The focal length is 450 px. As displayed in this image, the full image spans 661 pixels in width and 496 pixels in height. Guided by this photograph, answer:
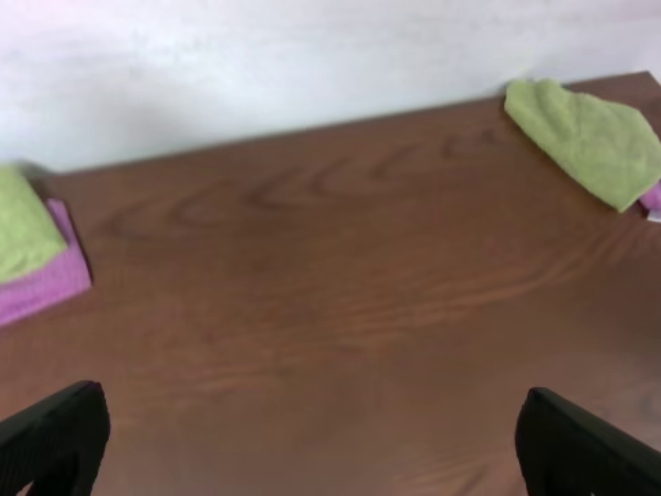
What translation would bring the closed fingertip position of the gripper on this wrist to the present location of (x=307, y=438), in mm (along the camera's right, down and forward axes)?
(-21, 187, 421)

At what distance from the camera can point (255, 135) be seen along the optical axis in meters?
0.722

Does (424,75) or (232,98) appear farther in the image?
(424,75)

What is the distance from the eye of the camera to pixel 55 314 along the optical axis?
0.521 m

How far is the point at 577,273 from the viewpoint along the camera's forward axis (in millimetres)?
693

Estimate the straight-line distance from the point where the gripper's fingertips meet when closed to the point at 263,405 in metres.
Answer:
0.459

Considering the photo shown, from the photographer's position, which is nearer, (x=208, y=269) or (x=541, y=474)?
(x=541, y=474)

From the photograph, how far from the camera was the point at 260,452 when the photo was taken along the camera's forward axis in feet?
1.639

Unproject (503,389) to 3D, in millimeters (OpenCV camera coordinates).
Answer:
(223, 183, 588)

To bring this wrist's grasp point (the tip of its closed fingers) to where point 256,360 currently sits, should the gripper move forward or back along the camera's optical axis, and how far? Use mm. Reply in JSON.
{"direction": "forward", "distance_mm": 449}

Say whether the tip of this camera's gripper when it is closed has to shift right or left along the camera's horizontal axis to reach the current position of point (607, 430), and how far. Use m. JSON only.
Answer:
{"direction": "right", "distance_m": 0.051}

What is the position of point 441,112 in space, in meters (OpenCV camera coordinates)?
(0.192, -0.237, 0.791)

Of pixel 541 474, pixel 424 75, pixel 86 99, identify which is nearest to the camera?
pixel 541 474

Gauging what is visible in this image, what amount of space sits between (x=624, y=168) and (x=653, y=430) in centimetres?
39.4

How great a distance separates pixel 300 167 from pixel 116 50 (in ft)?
0.948

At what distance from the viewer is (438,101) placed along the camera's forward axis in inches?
32.52

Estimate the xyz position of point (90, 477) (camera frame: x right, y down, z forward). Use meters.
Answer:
(-0.049, 0.046, 0.087)

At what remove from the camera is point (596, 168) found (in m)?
0.746

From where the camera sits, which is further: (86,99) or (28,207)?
(86,99)

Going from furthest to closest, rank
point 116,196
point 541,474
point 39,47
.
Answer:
point 116,196, point 39,47, point 541,474

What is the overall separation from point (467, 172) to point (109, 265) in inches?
21.91

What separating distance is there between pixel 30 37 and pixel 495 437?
2.341ft

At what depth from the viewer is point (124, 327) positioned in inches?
20.86

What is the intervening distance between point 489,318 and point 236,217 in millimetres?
380

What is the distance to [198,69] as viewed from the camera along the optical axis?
587mm

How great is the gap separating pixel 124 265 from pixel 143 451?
0.743 ft

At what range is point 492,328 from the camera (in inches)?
24.55
